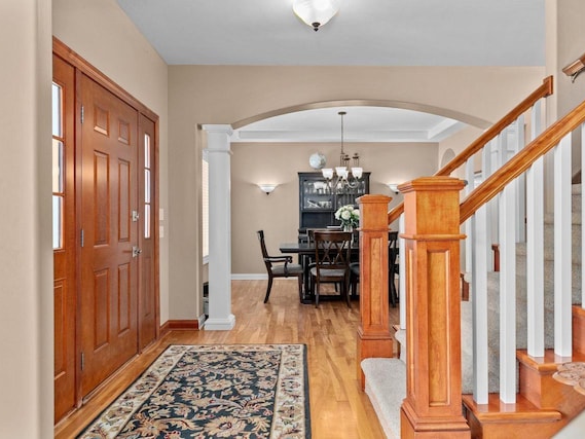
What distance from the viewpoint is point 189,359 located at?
3447mm

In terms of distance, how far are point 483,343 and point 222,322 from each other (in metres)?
3.20

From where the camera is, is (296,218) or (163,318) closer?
(163,318)

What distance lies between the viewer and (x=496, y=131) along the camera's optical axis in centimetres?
291

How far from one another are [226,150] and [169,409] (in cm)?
266

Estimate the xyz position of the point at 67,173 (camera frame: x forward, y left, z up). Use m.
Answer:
(2.51, 1.30, 0.27)

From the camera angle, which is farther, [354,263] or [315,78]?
[354,263]

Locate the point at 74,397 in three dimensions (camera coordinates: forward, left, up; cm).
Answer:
(258, 129, -105)

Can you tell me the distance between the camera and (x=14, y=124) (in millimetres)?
1563

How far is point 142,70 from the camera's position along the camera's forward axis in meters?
3.70

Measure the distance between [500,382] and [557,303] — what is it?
374 mm

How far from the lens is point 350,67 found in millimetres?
4343

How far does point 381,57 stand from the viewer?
13.4ft

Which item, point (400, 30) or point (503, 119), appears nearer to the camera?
point (503, 119)

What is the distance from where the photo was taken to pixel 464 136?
6.92m

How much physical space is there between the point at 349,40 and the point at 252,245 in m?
4.94

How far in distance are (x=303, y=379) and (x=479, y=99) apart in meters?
3.28

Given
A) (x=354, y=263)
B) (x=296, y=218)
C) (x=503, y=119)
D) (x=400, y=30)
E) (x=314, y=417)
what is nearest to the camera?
(x=314, y=417)

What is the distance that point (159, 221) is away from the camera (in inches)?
162

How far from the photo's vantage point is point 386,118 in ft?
22.2

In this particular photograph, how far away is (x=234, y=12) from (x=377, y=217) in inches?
75.7

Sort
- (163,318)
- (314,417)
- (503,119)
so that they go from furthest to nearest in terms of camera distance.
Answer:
(163,318) > (503,119) > (314,417)

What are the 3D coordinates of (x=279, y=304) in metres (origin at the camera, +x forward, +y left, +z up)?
(5.65, 0.17, -1.12)
